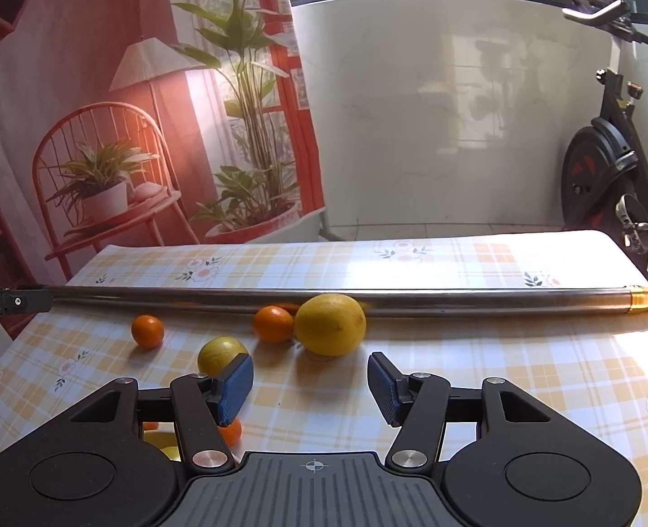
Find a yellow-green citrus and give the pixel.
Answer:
[221, 354]

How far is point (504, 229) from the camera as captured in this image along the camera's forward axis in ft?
4.35

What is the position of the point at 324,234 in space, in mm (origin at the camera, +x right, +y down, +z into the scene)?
(0, -113, 1341)

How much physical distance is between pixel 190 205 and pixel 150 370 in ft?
2.50

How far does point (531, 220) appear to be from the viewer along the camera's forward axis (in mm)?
1305

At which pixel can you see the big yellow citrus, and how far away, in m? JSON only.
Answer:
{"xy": [330, 324], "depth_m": 0.269}

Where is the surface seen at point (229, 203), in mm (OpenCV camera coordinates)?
(-300, -193, 1042)

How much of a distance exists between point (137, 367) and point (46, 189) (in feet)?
2.44

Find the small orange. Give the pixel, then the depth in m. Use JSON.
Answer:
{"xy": [147, 331], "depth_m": 0.320}

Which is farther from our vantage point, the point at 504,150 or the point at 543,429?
the point at 504,150

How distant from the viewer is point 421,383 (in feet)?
0.31

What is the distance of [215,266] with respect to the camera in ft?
1.52

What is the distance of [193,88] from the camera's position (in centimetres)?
82.8

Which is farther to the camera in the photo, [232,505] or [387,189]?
[387,189]

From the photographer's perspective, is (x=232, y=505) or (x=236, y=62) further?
(x=236, y=62)

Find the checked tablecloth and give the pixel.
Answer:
(506, 370)

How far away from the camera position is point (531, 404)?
7.0cm

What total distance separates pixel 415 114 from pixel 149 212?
1.00 m

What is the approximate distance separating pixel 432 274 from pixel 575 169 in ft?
3.40

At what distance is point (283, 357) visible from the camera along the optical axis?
301 millimetres

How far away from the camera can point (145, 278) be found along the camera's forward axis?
46.2 cm
